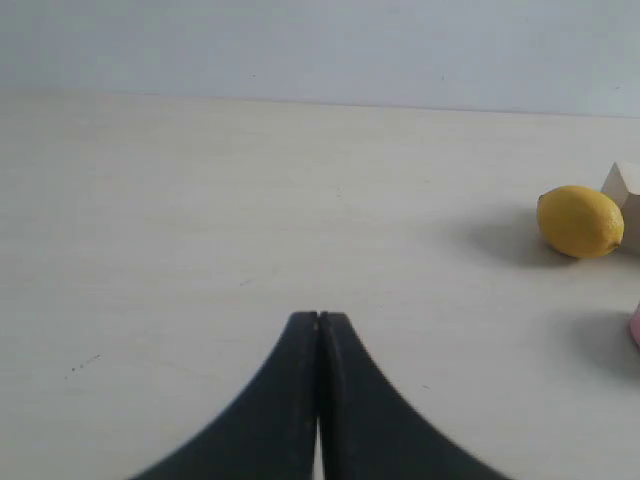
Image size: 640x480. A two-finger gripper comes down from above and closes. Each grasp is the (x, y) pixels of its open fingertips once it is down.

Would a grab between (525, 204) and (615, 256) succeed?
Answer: Yes

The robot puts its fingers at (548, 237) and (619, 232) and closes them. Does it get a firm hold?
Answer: No

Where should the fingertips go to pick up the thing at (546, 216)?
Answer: [[523, 209], [630, 248]]

